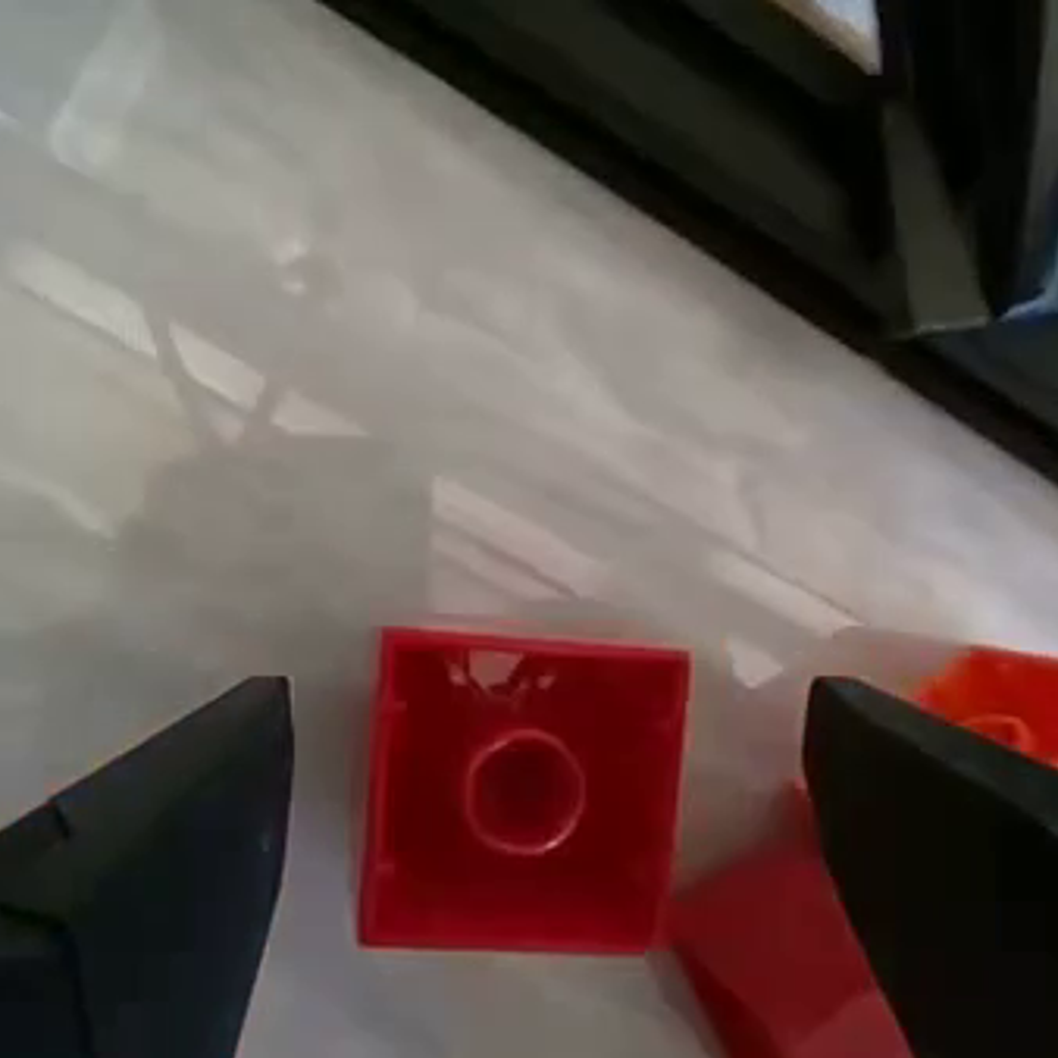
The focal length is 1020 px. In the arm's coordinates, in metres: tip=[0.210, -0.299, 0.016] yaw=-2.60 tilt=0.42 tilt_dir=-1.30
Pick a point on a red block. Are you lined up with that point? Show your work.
Red block: at (524, 752)
Where the gripper would land: (538, 733)
Gap right in the picture ≈ -0.002 m
Gap up in the picture ≈ -0.003 m
Picture right, in the arm's axes = (cos(yaw), sin(yaw)) = (cos(-2.60), sin(-2.60)) = (-0.857, -0.516)
Picture up, in the arm's axes = (-sin(yaw), cos(yaw)) = (0.516, -0.857)
Move = gap right × picture right + gap up × picture up = -0.002 × (-0.857, -0.516) + (-0.003) × (0.516, -0.857) = (0.000, 0.004) m
Goal = tip + move = (0.210, -0.299) + (0.000, 0.004) = (0.210, -0.295) m
Length of the move = √(0.000² + 0.004²) = 0.004 m
Lined up (within 0.02 m)? 0.004 < 0.02, so yes
